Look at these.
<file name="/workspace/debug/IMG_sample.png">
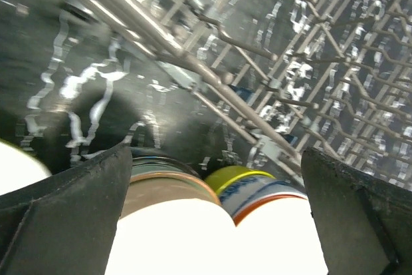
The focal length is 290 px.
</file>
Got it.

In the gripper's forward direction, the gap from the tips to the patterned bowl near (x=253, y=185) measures 0.045m.
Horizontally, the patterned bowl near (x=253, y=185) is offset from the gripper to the right.
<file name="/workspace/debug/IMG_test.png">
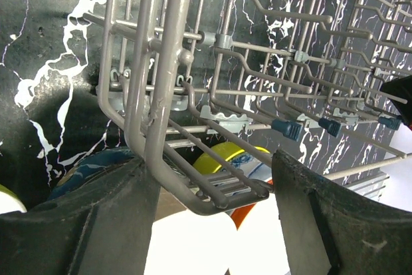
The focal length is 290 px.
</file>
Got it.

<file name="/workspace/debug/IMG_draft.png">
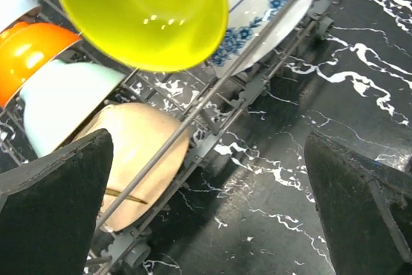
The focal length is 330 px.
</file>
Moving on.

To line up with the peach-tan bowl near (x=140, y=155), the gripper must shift left.
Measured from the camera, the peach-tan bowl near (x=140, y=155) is 0.245m away.
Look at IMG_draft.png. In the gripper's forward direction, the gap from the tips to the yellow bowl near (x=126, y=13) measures 0.123m.
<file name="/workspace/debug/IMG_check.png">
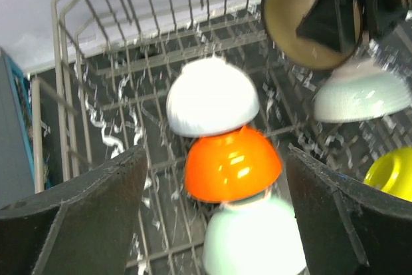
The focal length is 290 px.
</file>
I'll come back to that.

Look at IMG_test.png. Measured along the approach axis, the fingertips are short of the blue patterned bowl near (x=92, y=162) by 0.022m.
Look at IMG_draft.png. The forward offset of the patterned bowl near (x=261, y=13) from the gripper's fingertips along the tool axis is 0.135m.
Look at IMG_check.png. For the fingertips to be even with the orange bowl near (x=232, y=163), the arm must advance 0.074m.
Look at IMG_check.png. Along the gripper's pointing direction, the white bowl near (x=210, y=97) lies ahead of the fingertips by 0.141m.
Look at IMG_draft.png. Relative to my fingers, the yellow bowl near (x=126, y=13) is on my left.
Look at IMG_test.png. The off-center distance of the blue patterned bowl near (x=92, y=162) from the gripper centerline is 0.087m to the left.
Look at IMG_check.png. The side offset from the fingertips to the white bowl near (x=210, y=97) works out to 0.008m to the left.
